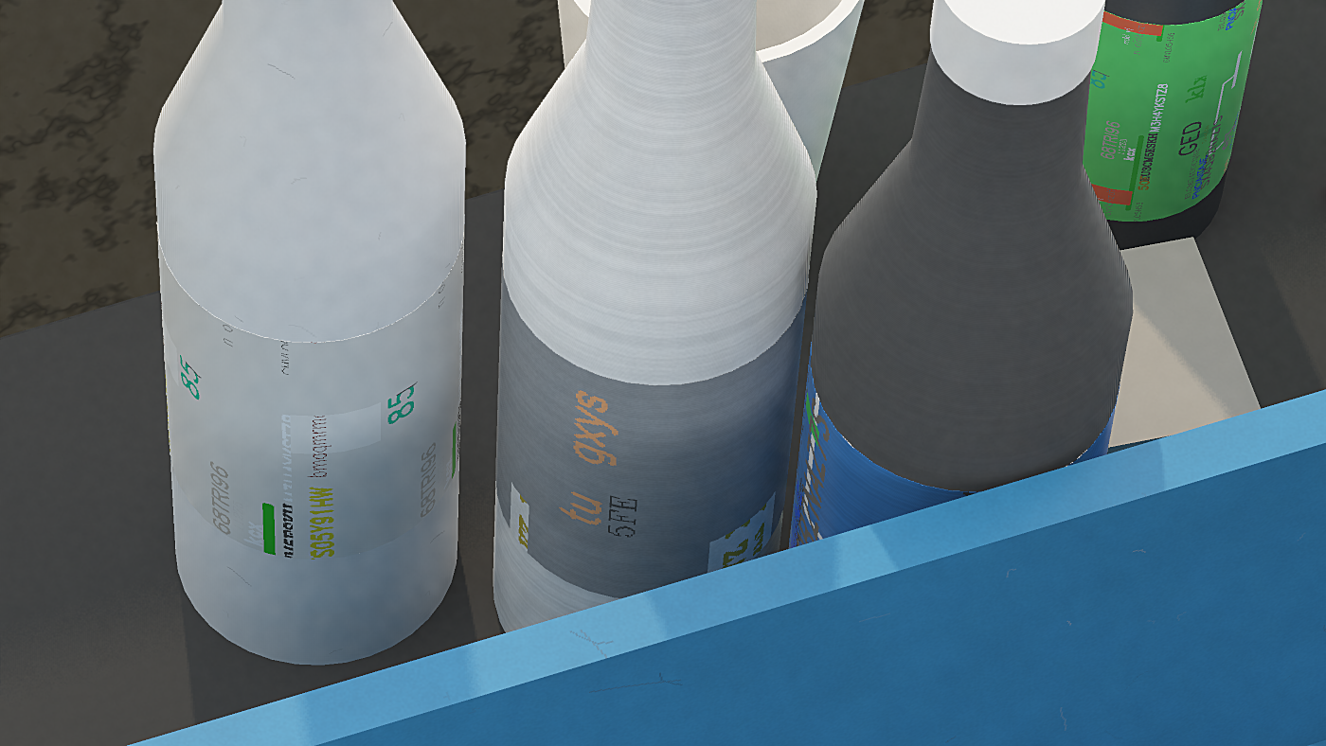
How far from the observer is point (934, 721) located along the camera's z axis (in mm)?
1065

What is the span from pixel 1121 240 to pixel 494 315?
14.0cm

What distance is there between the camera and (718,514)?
1084 millimetres

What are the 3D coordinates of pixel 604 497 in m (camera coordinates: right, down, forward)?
(-0.012, 0.025, 1.075)

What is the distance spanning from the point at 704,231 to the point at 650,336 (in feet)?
0.088

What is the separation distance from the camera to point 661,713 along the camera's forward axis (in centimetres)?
102.3

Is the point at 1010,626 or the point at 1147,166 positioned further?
the point at 1147,166

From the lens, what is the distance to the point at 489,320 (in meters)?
1.192

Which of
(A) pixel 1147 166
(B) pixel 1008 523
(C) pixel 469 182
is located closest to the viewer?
(B) pixel 1008 523

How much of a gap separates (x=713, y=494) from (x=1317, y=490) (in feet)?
0.394

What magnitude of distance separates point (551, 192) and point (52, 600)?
18.3cm

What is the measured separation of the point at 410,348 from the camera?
41.70 inches

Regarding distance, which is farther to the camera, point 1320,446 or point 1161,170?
point 1161,170

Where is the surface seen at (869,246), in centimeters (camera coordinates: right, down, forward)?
(3.8, -2.4, 100.9)

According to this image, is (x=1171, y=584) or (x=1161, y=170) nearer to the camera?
(x=1171, y=584)

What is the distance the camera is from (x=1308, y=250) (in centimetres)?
121.3

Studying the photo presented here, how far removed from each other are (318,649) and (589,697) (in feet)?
0.452

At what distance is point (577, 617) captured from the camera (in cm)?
100.4

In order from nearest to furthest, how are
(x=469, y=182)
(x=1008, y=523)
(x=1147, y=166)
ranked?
1. (x=1008, y=523)
2. (x=1147, y=166)
3. (x=469, y=182)

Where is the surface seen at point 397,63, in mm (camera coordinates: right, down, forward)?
(-50, -58, 1013)

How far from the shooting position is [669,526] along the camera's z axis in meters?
1.082

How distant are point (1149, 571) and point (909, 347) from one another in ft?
0.253

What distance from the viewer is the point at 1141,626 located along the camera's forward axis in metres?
1.065
